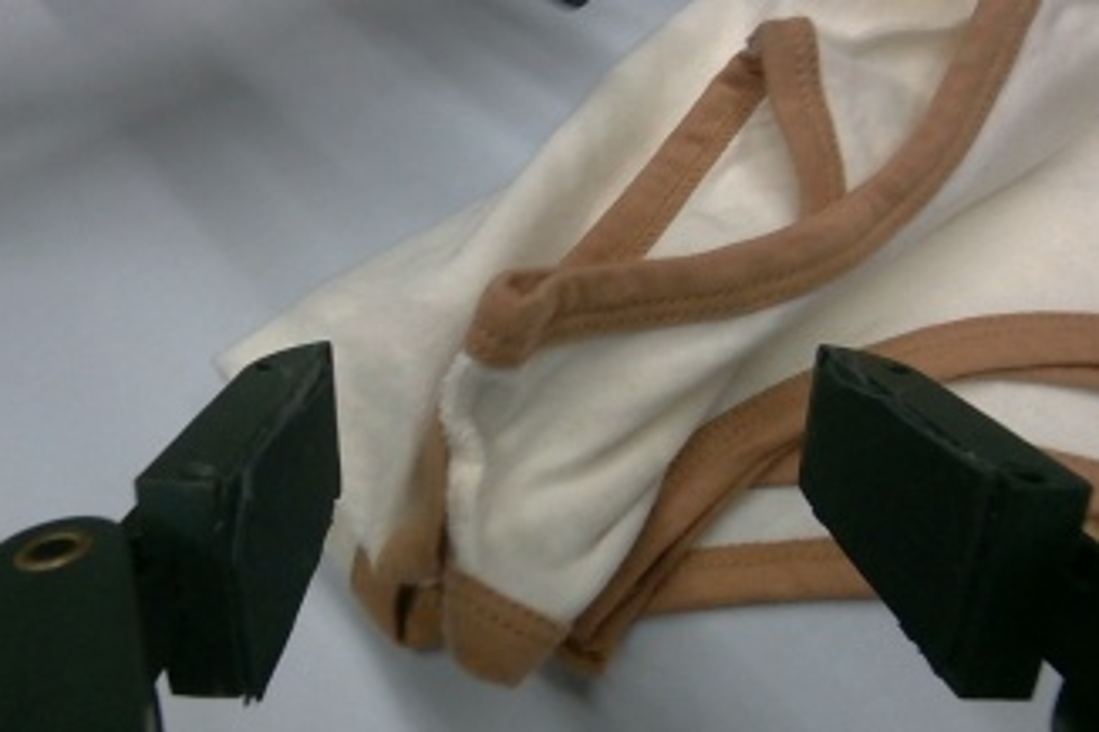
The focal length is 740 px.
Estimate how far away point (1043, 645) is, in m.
0.066
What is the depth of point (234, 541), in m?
0.065
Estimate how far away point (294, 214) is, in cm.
19.9
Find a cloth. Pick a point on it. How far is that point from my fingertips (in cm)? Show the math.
Where the fingertips would meet: pixel (569, 392), depth ≈ 11.2 cm
Cloth: pixel (952, 210), depth ≈ 16.2 cm
Forward = object depth - fingertip depth = 16.2 - 11.2 = 5.0 cm
Right of the fingertips ≈ 8.9 cm
Down from the fingertips ≈ -3.7 cm
Straight-line distance = sqrt(forward^2 + right^2 + down^2) = sqrt(5.0^2 + 8.9^2 + (-3.7)^2) = 10.9 cm
